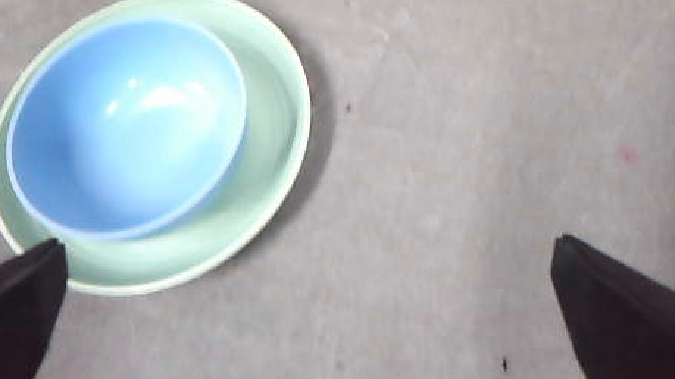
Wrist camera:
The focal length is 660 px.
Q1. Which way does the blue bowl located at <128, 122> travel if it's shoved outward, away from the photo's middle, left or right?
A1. left

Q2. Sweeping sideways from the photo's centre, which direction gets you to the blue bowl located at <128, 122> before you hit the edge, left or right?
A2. left

